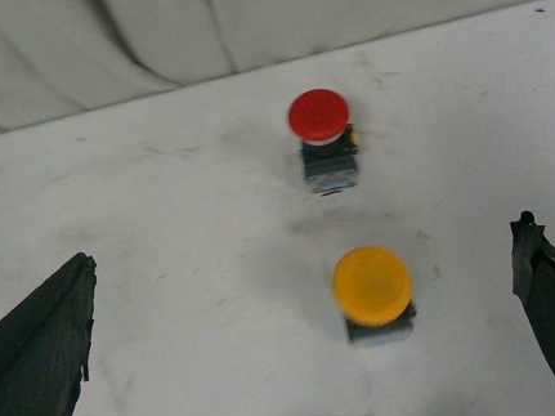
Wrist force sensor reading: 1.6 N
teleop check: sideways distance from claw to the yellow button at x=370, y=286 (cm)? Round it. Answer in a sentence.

The off-center distance of the yellow button at x=370, y=286 from the gripper centerline is 5 centimeters to the right.

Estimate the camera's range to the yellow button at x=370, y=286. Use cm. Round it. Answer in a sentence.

Looking through the camera, the yellow button at x=370, y=286 is about 25 centimeters away.

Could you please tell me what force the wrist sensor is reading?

The wrist force sensor is reading 1.6 N.

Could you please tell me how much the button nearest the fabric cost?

The photo can't show that.

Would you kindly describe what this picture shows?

Two round push buttons, one red and one orange-yellow, sit on a scuffed white surface beside a pale grey fabric-like covering, with dark gripper fingers at the left and right edges.

